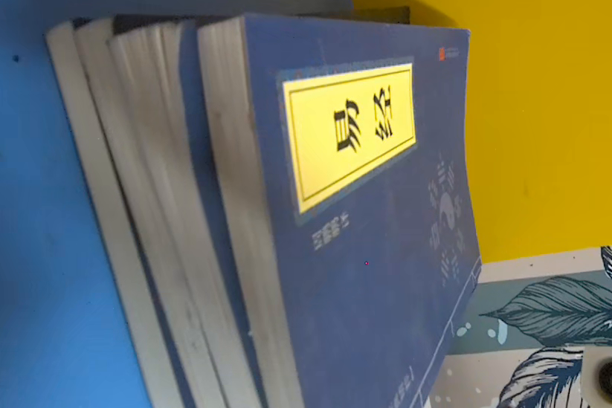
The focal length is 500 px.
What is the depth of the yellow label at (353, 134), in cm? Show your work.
Actual size ≈ 3.1 cm
Opposite edges: (345, 73), (360, 177)
Size in pixels = √((360 - 345)² + (177 - 73)²) = 105 px
Depth = focal length · actual size / size in pixels = 500 · 3.1 / 105 = 14.8 cm
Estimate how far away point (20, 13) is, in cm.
11.7
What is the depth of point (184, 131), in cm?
10.8
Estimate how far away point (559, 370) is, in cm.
62.5
